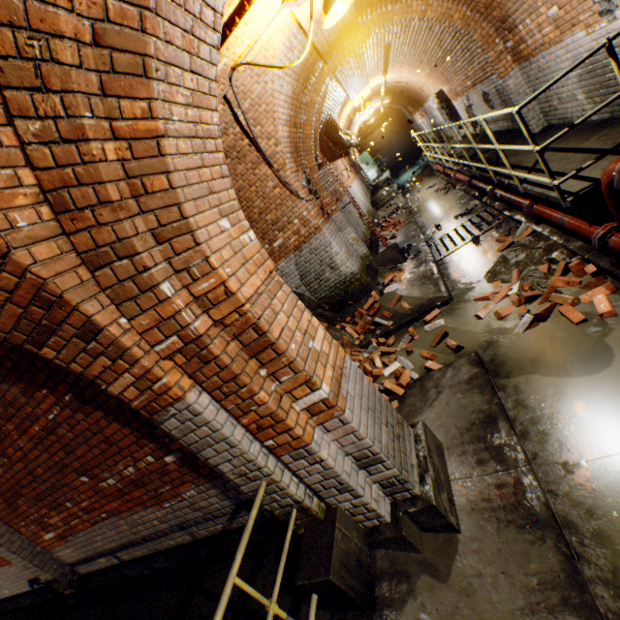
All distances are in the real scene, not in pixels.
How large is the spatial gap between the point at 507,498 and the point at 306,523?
165cm

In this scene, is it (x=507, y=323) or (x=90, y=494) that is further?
(x=507, y=323)

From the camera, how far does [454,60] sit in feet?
26.8

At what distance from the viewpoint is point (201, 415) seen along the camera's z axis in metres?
2.19

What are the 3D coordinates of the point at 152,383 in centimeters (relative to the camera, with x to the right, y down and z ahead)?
(-107, 50, 210)

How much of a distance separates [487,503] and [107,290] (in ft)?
10.7

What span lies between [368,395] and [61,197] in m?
2.53

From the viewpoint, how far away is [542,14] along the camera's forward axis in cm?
441

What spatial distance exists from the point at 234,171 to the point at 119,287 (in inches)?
187

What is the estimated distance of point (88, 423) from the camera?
2889 mm

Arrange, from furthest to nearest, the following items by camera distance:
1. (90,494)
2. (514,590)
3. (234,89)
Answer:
(234,89), (90,494), (514,590)

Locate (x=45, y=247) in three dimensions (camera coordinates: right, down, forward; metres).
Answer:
(-1.45, -0.34, 1.70)

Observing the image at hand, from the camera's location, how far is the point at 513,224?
618 centimetres

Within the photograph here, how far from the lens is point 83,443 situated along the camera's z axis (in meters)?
3.06

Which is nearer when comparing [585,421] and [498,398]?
[585,421]

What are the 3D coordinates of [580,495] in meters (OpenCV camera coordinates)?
(2.03, 1.39, 2.32)

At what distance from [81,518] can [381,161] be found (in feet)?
100

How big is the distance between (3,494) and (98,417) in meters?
2.81

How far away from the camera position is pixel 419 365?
4.75 meters

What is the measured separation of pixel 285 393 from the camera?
2.30 metres

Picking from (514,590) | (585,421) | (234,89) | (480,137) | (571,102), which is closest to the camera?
(514,590)

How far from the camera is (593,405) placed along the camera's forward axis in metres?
2.73

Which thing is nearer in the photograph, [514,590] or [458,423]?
[514,590]
